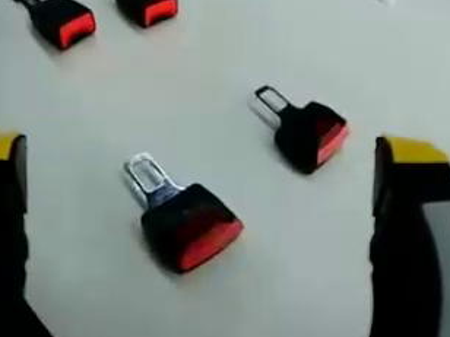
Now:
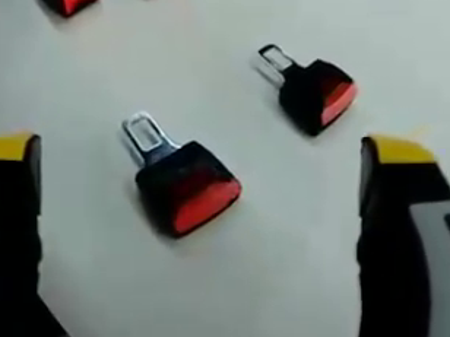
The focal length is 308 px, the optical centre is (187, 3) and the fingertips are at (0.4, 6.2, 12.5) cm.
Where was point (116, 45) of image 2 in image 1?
[112, 82]
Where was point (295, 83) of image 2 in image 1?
[291, 125]
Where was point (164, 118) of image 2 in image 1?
[165, 160]
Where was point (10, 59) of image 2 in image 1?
[5, 90]
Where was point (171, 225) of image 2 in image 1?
[177, 264]
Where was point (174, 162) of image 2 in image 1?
[178, 204]
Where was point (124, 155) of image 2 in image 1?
[128, 196]
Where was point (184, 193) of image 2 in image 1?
[189, 233]
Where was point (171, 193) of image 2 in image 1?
[176, 233]
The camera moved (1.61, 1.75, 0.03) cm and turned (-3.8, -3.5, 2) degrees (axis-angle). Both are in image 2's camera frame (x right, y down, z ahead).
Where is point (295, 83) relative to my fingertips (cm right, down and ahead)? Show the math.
Same point in image 1: (291, 125)
Lens distortion: too large to triangulate
Depth by eye ≈ 21.3 cm
Right of the camera ≈ 8.0 cm
Down from the camera ≈ 6.0 cm
From the fingertips = (right, down, depth) - fingertips = (8.0, 6.0, 21.3) - (0.4, 6.2, 12.5) = (7.6, -0.2, 8.8) cm
If I closed now, would that point be between the fingertips? no
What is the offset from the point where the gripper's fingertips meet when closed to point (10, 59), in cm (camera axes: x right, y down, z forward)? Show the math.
Same point in image 1: (5, 90)
Lens distortion: too large to triangulate
Depth by eye ≈ 25.0 cm
Right of the camera ≈ -16.5 cm
Down from the camera ≈ 5.2 cm
From the fingertips = (right, down, depth) - fingertips = (-16.5, 5.2, 25.0) - (0.4, 6.2, 12.5) = (-16.9, -1.0, 12.5) cm
If I closed now, would that point be between the fingertips? no
